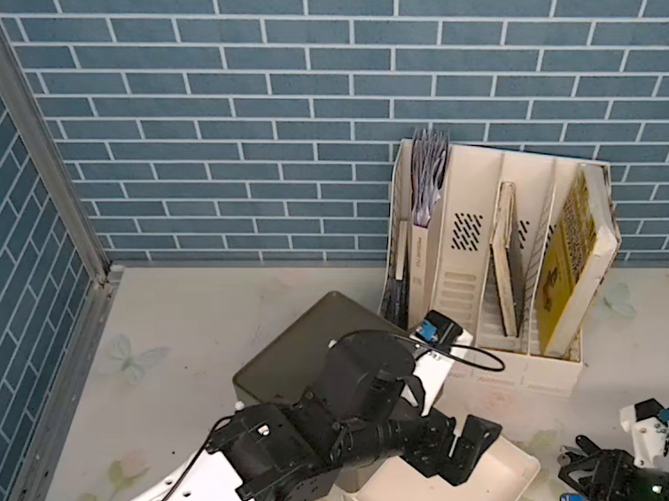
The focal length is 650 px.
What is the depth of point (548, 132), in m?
1.05
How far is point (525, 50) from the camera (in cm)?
94.8
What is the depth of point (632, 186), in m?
1.13
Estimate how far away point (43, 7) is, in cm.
89.7
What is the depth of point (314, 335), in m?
0.87
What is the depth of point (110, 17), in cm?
90.8
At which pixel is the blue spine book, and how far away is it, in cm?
(426, 190), 90.1 cm
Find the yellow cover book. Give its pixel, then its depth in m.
(587, 242), 0.916 m
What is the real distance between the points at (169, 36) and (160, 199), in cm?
31.4
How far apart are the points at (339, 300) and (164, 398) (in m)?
0.39
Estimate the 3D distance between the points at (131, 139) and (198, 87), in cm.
15.6
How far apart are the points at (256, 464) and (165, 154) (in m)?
0.76
